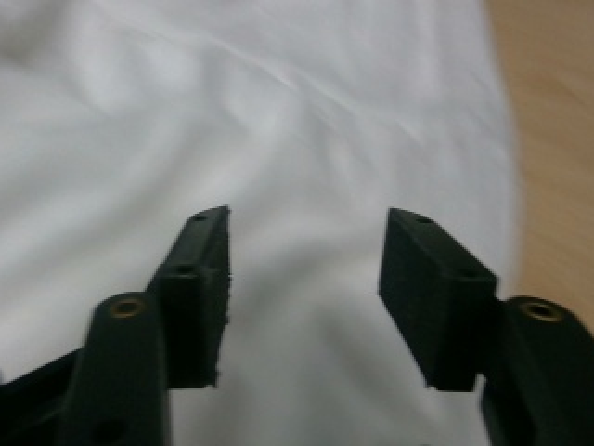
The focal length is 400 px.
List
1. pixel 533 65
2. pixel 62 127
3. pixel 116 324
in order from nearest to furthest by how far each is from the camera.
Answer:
pixel 116 324, pixel 62 127, pixel 533 65

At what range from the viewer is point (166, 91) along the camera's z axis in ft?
0.790

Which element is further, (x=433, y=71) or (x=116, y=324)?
(x=433, y=71)

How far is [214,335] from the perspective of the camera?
3.25 inches

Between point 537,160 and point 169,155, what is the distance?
8.49 inches

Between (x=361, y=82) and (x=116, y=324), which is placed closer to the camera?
(x=116, y=324)

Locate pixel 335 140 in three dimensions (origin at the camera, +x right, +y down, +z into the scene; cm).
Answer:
(2.2, -4.8, 23.9)

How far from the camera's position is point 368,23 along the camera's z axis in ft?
1.036

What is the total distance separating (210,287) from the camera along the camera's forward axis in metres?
0.077

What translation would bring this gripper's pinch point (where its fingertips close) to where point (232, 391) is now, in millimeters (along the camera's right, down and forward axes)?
(-25, 57, 39)

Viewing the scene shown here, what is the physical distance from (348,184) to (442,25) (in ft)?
0.645

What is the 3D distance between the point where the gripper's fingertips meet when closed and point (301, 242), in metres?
0.081

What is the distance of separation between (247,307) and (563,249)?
165mm

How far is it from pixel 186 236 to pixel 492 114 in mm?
250

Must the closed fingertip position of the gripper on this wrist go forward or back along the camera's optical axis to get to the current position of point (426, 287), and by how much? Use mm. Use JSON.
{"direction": "back", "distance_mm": 31}

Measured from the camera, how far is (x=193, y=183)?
0.670 ft

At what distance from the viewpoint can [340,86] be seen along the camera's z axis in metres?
0.268

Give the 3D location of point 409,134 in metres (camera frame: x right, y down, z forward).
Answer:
(0.068, -0.054, 0.250)

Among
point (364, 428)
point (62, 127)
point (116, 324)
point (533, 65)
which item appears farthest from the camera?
point (533, 65)

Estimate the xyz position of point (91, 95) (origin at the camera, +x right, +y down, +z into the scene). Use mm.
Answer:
(-124, -77, 234)

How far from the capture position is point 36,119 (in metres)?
0.216

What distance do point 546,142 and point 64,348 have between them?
28.8cm

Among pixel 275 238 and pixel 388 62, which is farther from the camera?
pixel 388 62

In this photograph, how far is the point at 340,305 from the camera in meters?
0.178

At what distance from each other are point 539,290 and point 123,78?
258mm

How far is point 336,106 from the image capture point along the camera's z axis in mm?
256

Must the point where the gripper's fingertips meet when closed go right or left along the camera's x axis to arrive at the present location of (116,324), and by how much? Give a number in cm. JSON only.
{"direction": "left", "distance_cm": 3.0}
